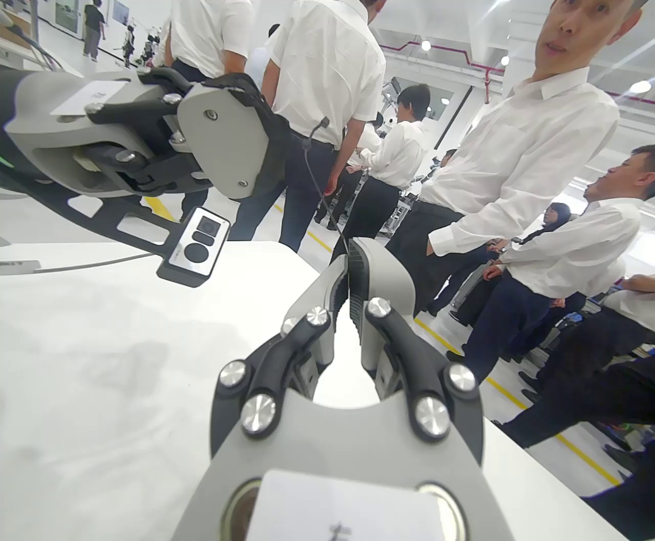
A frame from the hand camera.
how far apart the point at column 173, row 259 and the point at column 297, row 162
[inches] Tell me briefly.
Around 40.7 in, point to point.

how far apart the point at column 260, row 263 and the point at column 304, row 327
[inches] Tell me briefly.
Around 21.4 in, point to point.

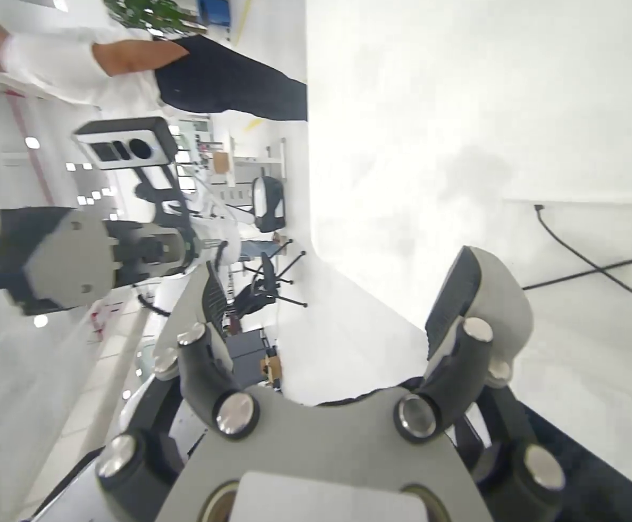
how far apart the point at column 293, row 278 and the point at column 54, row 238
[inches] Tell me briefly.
Around 122.7 in, point to point.

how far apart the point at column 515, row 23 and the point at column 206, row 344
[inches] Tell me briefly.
Around 10.7 in, point to point.

